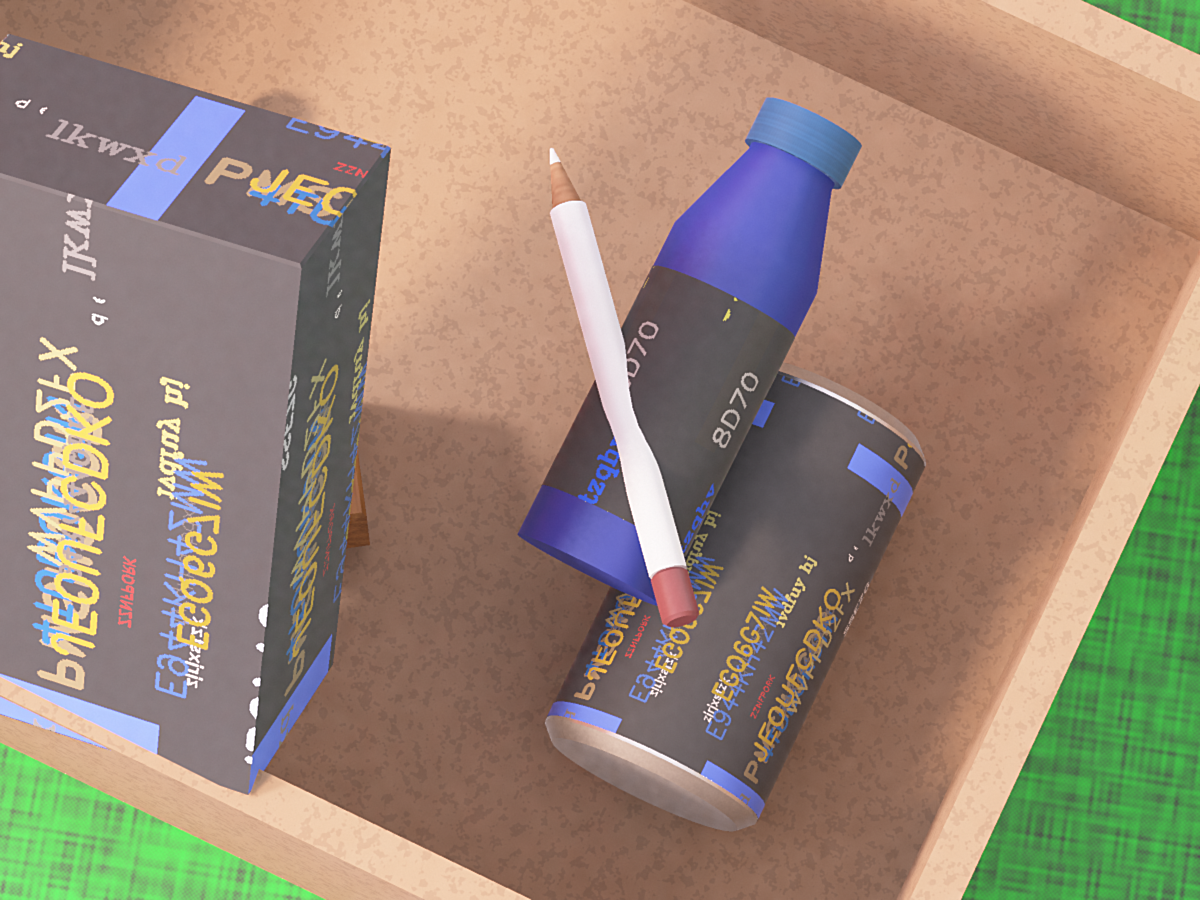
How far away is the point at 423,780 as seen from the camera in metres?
1.36

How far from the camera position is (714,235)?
129.2 centimetres

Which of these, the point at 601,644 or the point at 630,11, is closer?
the point at 601,644

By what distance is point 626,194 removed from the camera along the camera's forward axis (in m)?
1.40

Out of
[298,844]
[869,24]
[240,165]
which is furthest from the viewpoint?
[869,24]

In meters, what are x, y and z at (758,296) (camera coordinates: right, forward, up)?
(0.043, 1.290, 0.042)

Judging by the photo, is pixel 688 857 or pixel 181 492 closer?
pixel 181 492

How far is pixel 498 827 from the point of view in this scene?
4.463ft

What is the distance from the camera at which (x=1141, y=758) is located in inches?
54.03

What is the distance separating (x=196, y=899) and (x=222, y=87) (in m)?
0.24

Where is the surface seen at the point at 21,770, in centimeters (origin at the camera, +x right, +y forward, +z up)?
(-16.7, 136.3, -9.2)

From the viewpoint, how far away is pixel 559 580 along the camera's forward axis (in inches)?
54.18

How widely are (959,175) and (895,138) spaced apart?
22 mm

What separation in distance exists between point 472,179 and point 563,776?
0.18 meters

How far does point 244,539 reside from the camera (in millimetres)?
1194

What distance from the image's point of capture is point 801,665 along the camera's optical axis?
1318 millimetres

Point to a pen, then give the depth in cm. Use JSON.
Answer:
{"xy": [619, 403], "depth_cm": 128.7}

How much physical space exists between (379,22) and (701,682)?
239 millimetres
